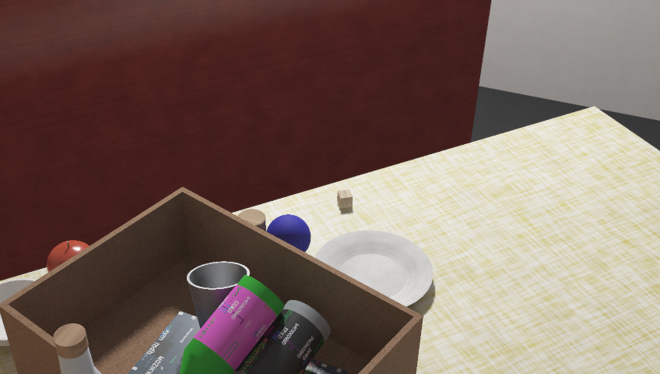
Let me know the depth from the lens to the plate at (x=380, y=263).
1.2 m

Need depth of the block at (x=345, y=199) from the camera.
1.3 m

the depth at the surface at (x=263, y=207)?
1.3 m

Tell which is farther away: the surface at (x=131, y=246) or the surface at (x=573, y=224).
The surface at (x=573, y=224)

